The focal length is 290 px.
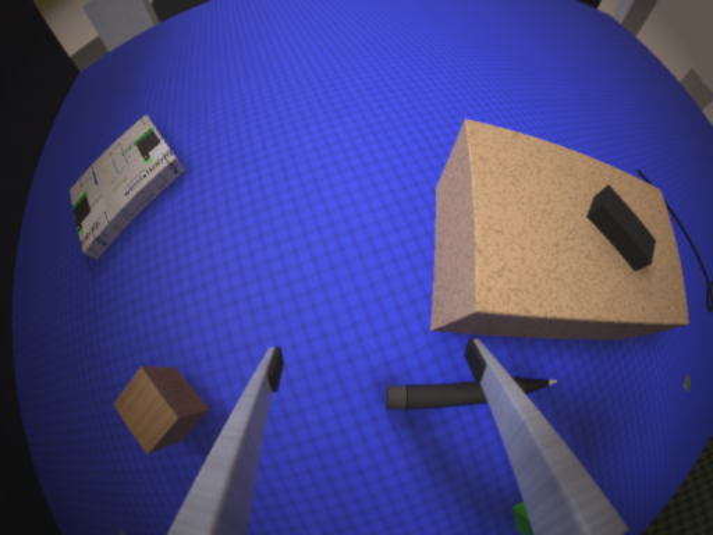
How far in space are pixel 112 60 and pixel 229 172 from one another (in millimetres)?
558

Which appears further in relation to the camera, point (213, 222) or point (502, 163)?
point (213, 222)

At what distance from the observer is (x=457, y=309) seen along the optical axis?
0.14m

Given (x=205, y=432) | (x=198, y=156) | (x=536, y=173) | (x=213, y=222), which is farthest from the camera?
(x=198, y=156)

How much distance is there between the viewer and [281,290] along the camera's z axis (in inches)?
8.02

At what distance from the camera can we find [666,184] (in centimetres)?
25.1

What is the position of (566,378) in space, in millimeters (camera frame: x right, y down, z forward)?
(169, 89, 181)

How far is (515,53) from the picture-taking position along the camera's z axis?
0.32 m

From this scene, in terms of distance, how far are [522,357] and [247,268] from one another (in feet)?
0.72

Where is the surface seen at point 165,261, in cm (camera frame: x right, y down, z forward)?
(-16.3, -0.5, 21.1)

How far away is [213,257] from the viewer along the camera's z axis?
8.33 inches

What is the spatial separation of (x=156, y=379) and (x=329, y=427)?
0.392 feet

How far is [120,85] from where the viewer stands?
1.009ft

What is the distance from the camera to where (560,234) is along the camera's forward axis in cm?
12.9

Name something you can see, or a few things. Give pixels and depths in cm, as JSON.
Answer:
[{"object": "box", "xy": [545, 245], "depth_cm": 12.6}, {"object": "block", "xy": [159, 407], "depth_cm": 13.7}, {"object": "marker", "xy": [447, 393], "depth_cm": 16.6}]

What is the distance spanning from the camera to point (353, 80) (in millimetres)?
276

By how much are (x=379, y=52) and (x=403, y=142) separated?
16.6 cm

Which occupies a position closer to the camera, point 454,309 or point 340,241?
point 454,309
